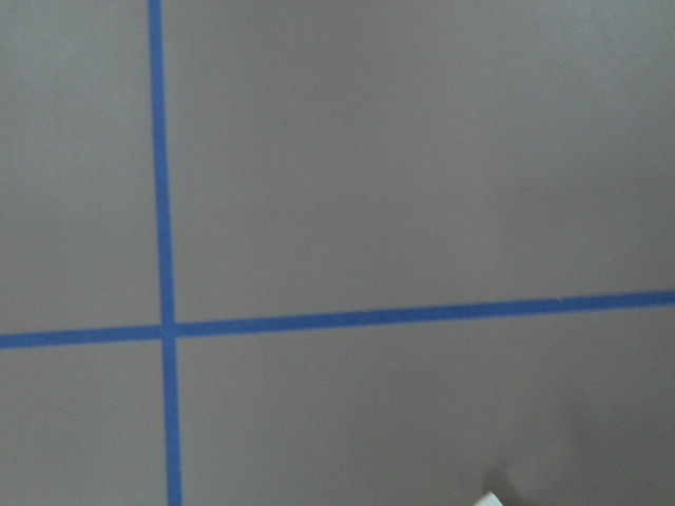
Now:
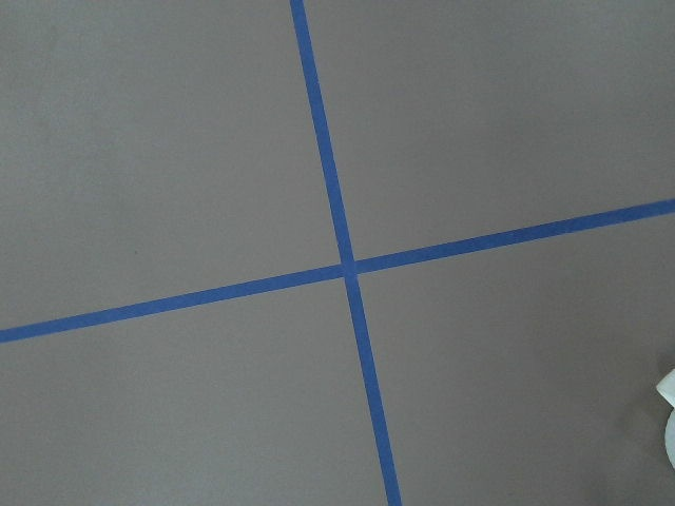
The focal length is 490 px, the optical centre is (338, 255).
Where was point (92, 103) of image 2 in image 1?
out of view
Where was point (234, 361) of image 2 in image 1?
[27, 417]
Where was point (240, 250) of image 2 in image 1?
[57, 296]
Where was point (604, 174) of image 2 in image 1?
[445, 265]
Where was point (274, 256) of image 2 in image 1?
[91, 307]
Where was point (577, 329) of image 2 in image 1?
[399, 428]
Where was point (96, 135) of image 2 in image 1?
out of view
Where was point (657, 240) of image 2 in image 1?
[493, 342]
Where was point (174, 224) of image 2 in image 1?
out of view
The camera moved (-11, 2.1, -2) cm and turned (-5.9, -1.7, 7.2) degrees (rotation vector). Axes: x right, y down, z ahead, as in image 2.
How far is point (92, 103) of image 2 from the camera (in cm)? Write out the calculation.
In image 1: out of view, so can't triangulate
Estimated depth ~ 38.1 cm
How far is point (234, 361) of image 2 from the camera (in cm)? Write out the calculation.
In image 1: (27, 417)
Lens distortion: small
Corrected for the turn = (27, 417) rotated by (5.9, 1.7, -7.2) degrees = (75, 395)
Parallax in x = 75 - 234 = -159 px
Pixels from centre = 75 - 338 = -263 px
Depth = (focal length * move right - pixels from centre * move ahead) / parallax = (490 * (-11) - (-263) * (-2)) / (-159) = (-5390 - 526) / (-159) = -5916 / (-159) = 37.2 cm
